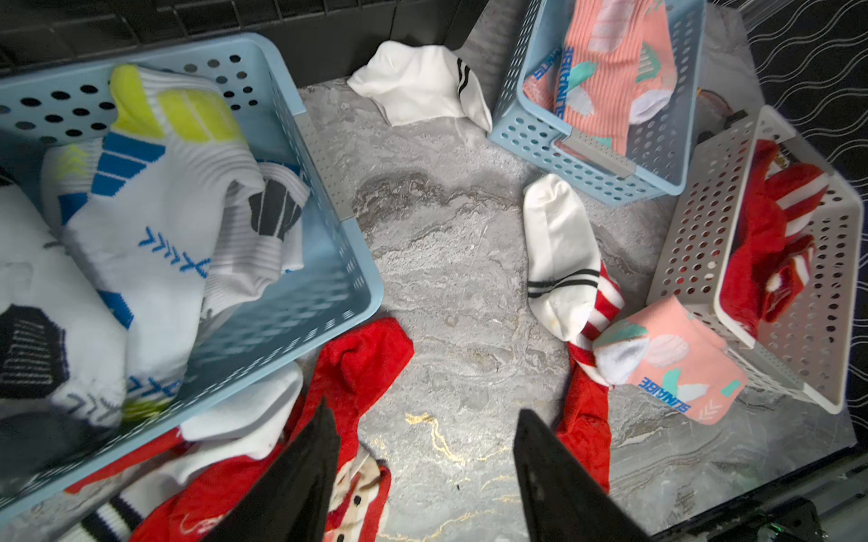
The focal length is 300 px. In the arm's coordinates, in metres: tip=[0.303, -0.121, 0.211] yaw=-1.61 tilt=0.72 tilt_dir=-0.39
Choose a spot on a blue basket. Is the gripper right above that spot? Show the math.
Blue basket: pixel (323, 298)
Where the gripper would land: (366, 360)
Gap right in the picture ≈ -0.039 m
Gap up in the picture ≈ 0.052 m
Picture right, in the arm's axes = (cos(yaw), sin(yaw)) = (cos(-1.61), sin(-1.61)) = (-0.039, -0.999)
Picture up, in the arm's axes = (-sin(yaw), cos(yaw)) = (0.999, -0.039)
Move = gap right × picture right + gap up × picture up = -0.039 × (-0.039, -0.999) + 0.052 × (0.999, -0.039) = (0.053, 0.037) m
Target = tip + move = (0.303, -0.121) + (0.053, 0.037) = (0.356, -0.084) m
Length of the move = √(0.053² + 0.037²) = 0.065 m
Lined up (within 0.02 m)? 0.065 ≥ 0.02, so no
